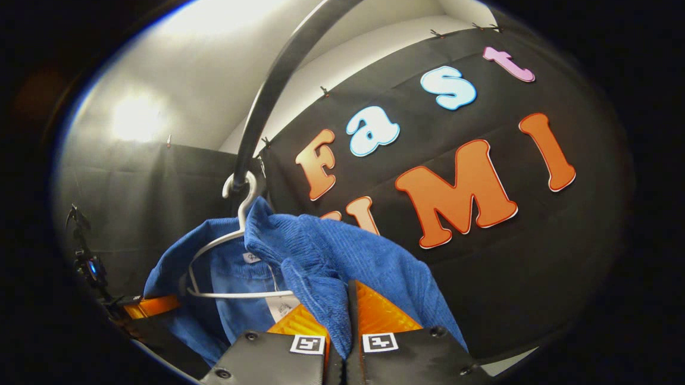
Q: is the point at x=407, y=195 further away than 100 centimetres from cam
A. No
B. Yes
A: A
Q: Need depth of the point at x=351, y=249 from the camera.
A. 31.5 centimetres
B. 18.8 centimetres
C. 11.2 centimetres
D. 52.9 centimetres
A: B
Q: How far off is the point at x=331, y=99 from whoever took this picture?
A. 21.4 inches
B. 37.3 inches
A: B
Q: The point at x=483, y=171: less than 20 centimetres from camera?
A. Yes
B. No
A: B
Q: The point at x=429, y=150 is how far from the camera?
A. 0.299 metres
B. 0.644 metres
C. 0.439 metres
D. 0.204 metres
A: B
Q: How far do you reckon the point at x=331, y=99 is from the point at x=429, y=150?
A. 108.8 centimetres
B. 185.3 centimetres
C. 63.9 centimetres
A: C
